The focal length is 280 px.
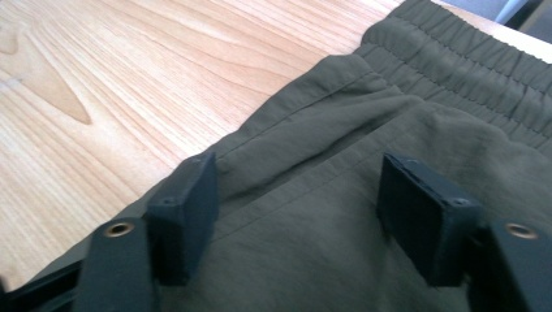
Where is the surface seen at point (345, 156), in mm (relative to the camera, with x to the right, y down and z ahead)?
(25, 0, 102)

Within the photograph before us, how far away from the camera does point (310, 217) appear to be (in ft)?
0.296

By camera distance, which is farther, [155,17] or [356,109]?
[155,17]

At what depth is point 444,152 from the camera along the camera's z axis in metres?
0.101

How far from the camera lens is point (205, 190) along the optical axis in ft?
0.271

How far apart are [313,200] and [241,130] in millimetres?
40

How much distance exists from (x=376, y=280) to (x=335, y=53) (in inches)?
4.49

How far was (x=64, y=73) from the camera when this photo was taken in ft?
0.472

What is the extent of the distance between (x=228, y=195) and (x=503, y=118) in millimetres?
116

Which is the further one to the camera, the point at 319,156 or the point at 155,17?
the point at 155,17

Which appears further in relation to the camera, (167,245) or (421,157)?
(421,157)

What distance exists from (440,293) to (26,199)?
5.87 inches

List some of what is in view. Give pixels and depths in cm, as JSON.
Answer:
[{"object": "shorts", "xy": [297, 129], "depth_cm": 10.6}, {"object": "elastic waistband", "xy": [468, 59], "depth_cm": 13.5}]

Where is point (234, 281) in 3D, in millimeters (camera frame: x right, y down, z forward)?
(-12, 37, 82)

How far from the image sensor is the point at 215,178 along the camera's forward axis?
94 millimetres

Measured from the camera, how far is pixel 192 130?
0.415ft

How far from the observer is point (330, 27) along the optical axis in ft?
0.535

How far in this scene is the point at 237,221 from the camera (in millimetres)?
91
